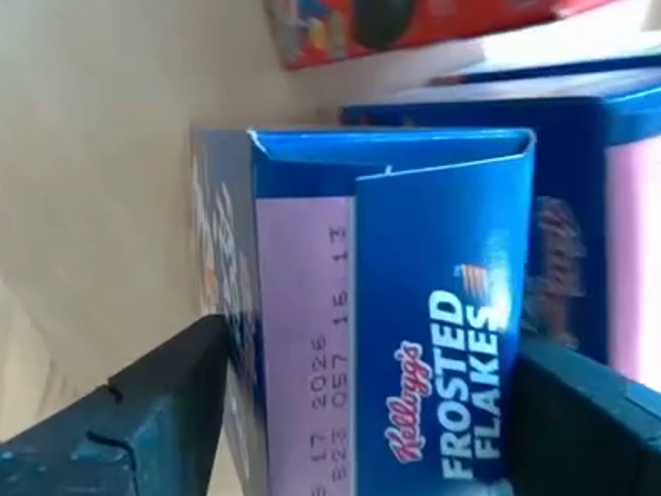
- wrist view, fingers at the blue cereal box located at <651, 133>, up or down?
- up
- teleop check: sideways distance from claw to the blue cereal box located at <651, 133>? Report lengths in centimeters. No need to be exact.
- right 5 cm
